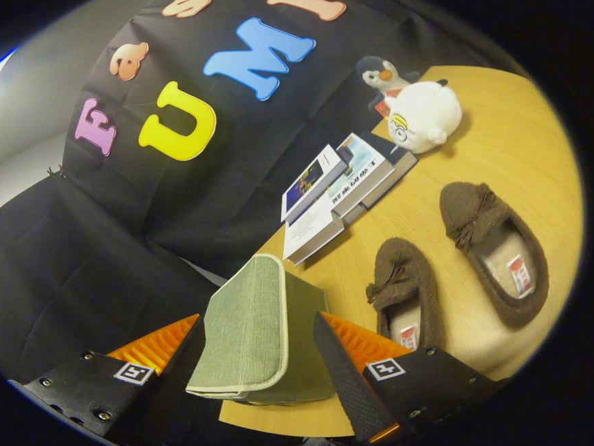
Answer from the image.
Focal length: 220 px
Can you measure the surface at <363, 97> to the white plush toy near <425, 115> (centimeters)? About 44.6 cm
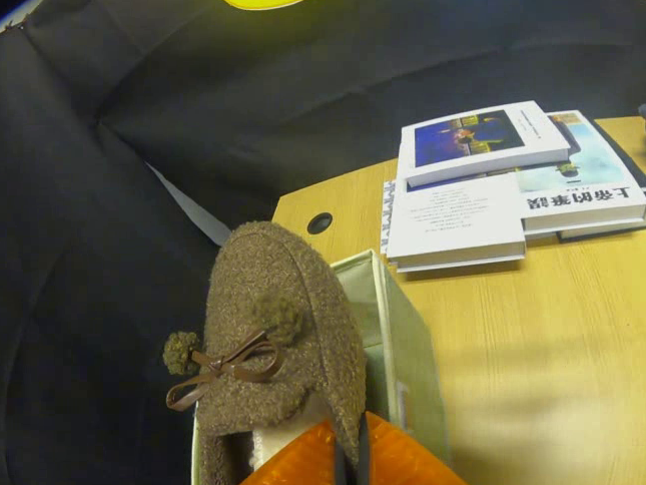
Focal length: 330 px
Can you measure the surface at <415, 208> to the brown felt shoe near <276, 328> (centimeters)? About 34.3 cm
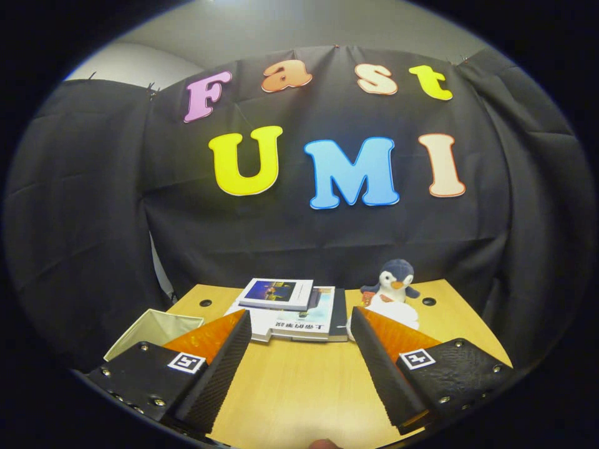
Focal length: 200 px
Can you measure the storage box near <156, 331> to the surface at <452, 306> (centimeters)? About 96.7 cm
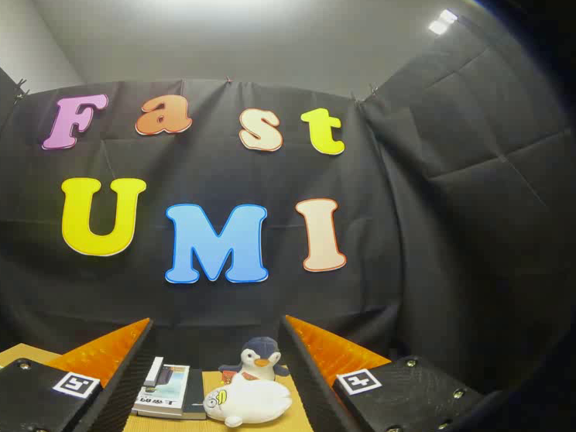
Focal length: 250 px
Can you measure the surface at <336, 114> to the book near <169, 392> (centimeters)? About 141.7 cm
